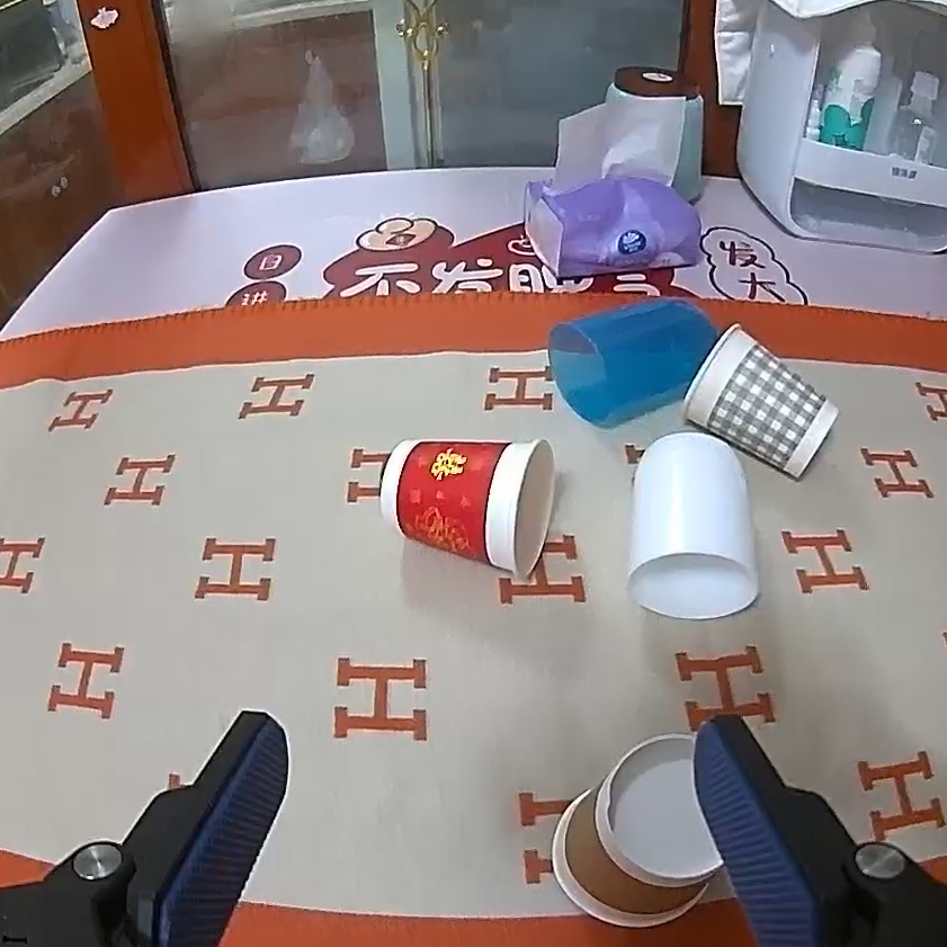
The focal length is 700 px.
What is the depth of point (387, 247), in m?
0.620
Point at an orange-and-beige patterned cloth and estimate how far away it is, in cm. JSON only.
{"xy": [62, 614], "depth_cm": 37.1}
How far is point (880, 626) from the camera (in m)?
0.362
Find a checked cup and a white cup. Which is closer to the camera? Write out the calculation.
Checked cup: pixel (760, 405), depth ≈ 40.1 cm
White cup: pixel (693, 529), depth ≈ 33.5 cm
Depths: 33.5 < 40.1
Closer: white cup
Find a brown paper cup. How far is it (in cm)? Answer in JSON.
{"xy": [631, 856], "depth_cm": 21.9}
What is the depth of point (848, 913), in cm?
6.8
